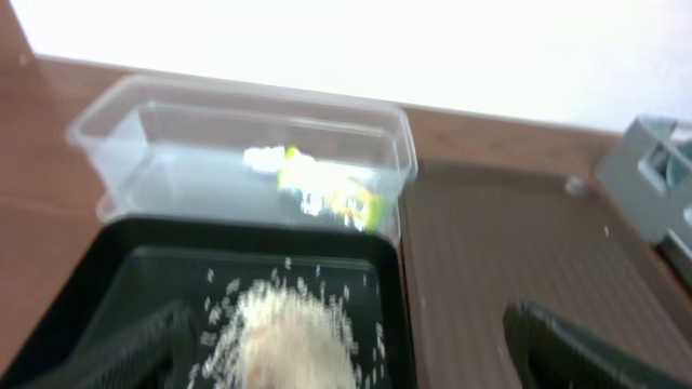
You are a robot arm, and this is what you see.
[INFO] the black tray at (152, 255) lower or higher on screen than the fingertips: higher
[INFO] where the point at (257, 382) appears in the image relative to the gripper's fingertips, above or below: below
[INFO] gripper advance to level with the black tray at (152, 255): 21.1 cm
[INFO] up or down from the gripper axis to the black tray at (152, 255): down
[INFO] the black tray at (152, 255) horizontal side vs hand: left
